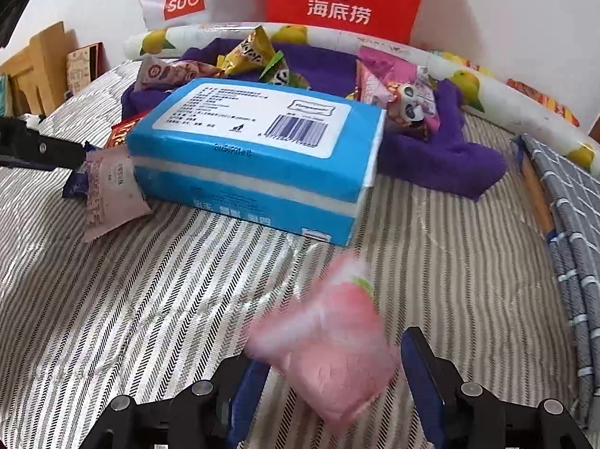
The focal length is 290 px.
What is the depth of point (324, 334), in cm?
10.8
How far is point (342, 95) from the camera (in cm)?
29.9
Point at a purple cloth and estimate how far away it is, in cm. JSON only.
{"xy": [451, 164], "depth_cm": 20.5}
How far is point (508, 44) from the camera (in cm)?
35.8
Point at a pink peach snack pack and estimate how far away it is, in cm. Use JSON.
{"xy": [328, 345], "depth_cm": 10.8}
